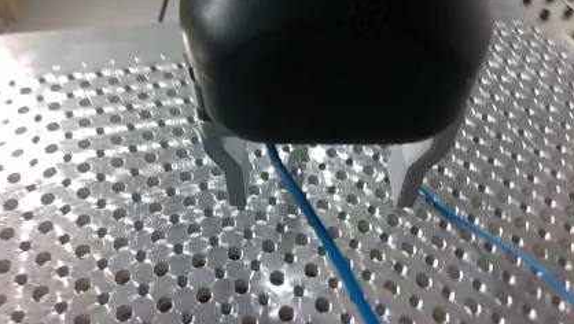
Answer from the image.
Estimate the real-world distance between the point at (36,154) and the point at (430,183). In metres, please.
My estimate is 0.257 metres.
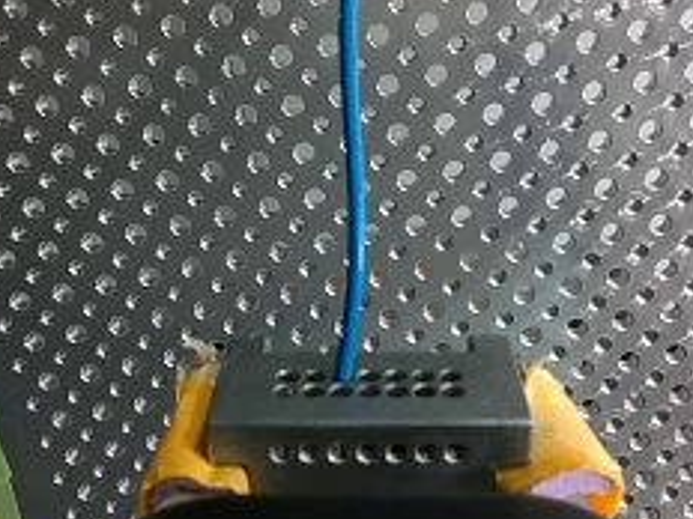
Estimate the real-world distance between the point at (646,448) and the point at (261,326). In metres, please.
My estimate is 0.184 metres.
